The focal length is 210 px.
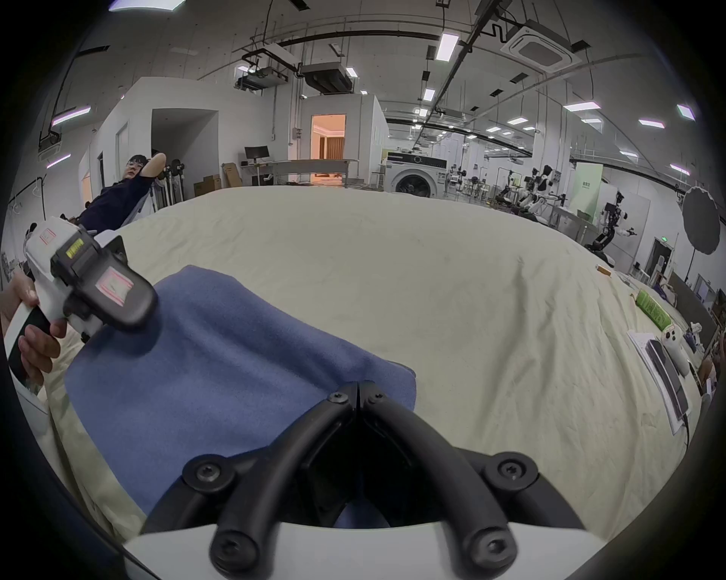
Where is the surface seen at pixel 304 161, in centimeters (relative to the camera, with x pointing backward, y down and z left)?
(-163.5, -114.1, 51.8)

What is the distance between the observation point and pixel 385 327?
0.631ft

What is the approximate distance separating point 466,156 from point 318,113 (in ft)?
17.053

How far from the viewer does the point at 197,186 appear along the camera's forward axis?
12.953 feet

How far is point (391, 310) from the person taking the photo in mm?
212

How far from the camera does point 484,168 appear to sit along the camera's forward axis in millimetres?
6046

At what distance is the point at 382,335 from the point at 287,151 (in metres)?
6.962

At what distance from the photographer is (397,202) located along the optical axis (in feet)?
2.178

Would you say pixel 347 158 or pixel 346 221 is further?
pixel 347 158

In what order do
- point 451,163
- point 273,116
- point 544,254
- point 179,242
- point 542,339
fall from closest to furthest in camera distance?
1. point 542,339
2. point 179,242
3. point 544,254
4. point 273,116
5. point 451,163

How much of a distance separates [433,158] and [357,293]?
201.3 centimetres

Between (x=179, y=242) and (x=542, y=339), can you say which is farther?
(x=179, y=242)

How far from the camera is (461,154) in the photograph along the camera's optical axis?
6.151 metres

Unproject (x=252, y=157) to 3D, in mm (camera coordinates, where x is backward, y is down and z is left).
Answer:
(-4442, -3491, 2893)

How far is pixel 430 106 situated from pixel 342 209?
8.276m

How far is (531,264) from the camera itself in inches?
13.10

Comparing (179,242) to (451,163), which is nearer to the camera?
(179,242)

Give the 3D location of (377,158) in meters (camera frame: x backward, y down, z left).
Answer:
(-6.292, -4.440, -0.491)

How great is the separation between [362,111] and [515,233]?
691.7 cm

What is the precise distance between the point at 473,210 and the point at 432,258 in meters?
0.584

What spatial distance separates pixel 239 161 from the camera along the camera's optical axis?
4.457 m

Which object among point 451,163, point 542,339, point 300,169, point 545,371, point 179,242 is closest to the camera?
point 545,371

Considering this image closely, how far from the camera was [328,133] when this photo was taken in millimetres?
5707
